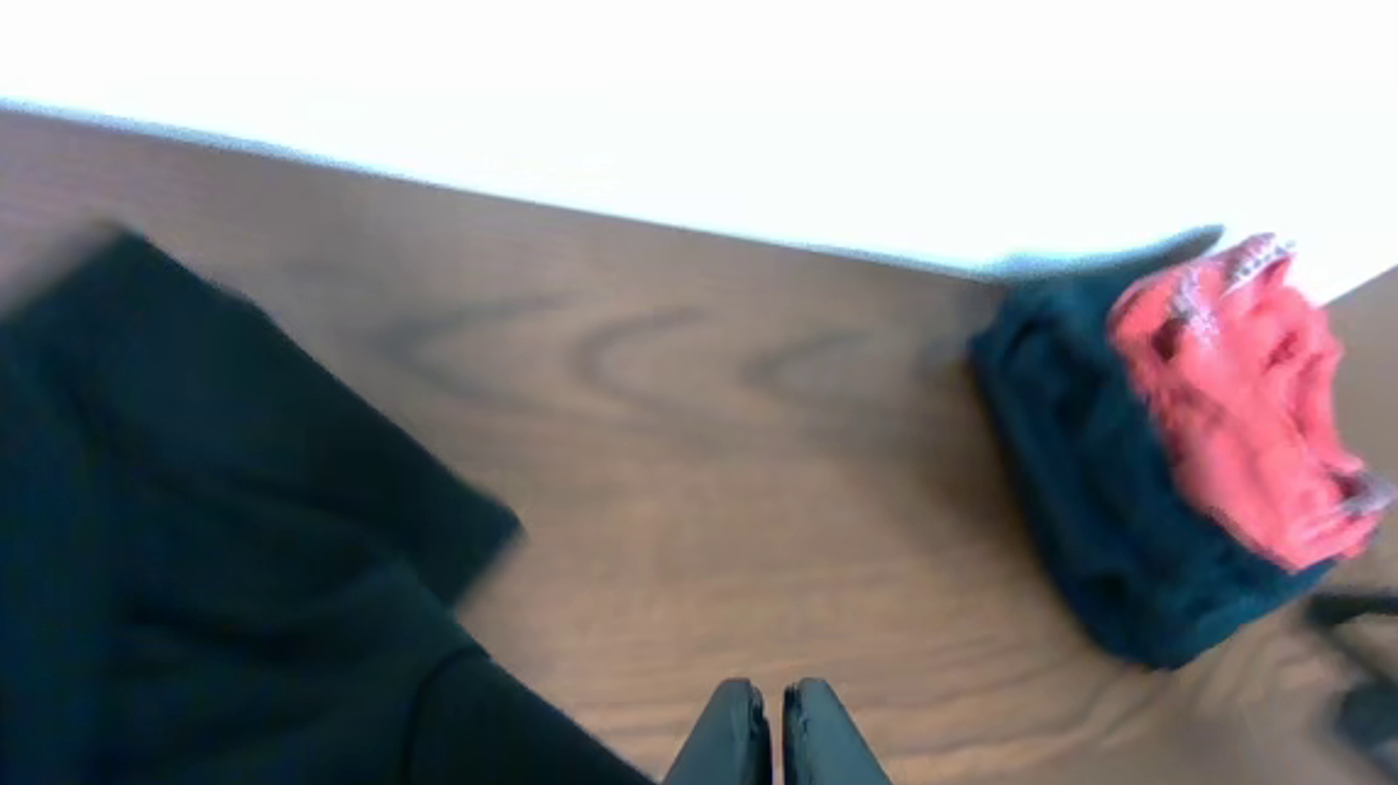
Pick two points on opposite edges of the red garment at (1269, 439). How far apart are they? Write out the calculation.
Physical size: about 21.5 cm
Edge pixels: (1188, 263), (1325, 558)
Size in pixels = sqrt((1325 - 1188)^2 + (558 - 263)^2) = 325 px
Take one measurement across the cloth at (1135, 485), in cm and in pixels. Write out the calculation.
Physical size: about 26.8 cm
Edge pixels: (1015, 288), (1227, 635)
Size in pixels = sqrt((1227 - 1015)^2 + (635 - 288)^2) = 407 px
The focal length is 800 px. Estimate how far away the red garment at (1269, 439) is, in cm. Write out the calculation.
Distance from the camera = focal length * physical size / size in pixels = 800 * 21.5 / 325 = 52.9 cm
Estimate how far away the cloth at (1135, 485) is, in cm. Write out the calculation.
Distance from the camera = focal length * physical size / size in pixels = 800 * 26.8 / 407 = 52.7 cm
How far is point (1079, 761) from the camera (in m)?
0.478
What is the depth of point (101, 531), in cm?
27.4
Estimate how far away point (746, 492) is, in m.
0.435
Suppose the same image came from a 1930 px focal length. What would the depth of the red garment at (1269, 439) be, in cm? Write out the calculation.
Distance from the camera = focal length * physical size / size in pixels = 1930 * 21.5 / 325 = 127.7 cm
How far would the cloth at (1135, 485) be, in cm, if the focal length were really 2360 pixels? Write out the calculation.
Distance from the camera = focal length * physical size / size in pixels = 2360 * 26.8 / 407 = 155.4 cm
